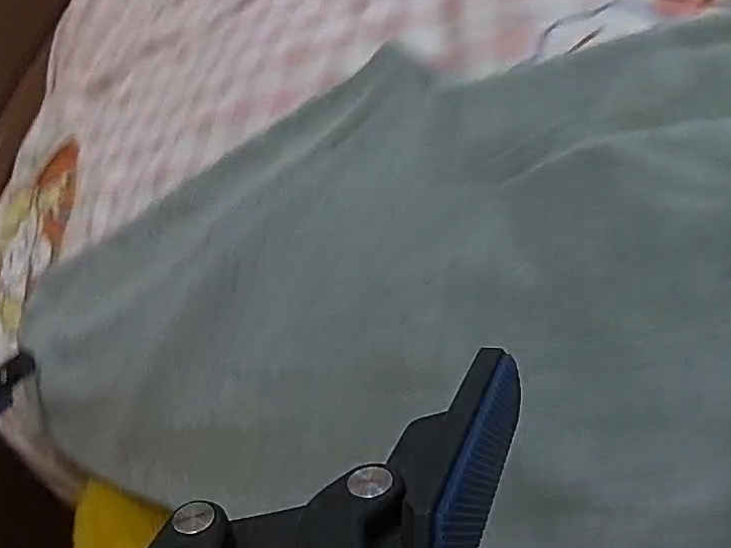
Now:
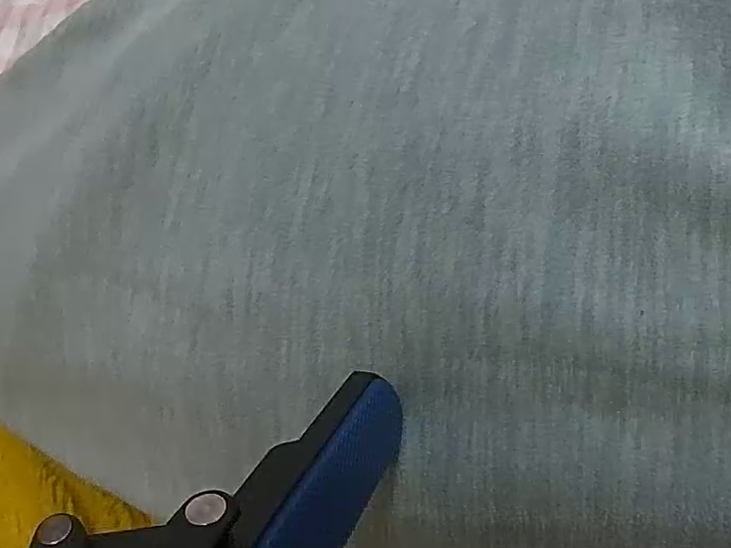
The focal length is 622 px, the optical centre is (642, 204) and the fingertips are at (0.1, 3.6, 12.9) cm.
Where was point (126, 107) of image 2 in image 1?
[214, 263]
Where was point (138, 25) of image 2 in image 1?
[215, 210]
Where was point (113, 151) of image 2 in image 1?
[208, 289]
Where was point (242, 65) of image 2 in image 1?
[287, 237]
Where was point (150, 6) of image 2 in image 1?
[222, 197]
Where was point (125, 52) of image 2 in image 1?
[209, 228]
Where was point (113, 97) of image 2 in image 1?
[204, 256]
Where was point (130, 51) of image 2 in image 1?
[212, 227]
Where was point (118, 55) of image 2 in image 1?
[204, 229]
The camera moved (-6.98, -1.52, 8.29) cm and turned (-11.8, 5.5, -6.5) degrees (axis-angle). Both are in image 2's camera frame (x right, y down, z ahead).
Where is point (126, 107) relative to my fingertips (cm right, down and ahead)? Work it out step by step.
In image 1: (214, 263)
Lens distortion: too large to triangulate
Depth ≈ 13.7 cm
Right of the camera ≈ -15.5 cm
Down from the camera ≈ -2.9 cm
Offset = (right, down, depth) - fingertips = (-15.5, -2.9, 13.7) - (0.1, 3.6, 12.9) = (-15.6, -6.5, 0.8) cm
If I closed now, would that point be between the fingertips? no
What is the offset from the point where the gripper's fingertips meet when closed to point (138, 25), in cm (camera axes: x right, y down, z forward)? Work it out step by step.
In image 1: (215, 210)
Lens distortion: too large to triangulate
Depth ≈ 14.7 cm
Right of the camera ≈ -16.5 cm
Down from the camera ≈ -5.9 cm
Offset = (right, down, depth) - fingertips = (-16.5, -5.9, 14.7) - (0.1, 3.6, 12.9) = (-16.6, -9.5, 1.8) cm
If I closed now, would that point be between the fingertips? no
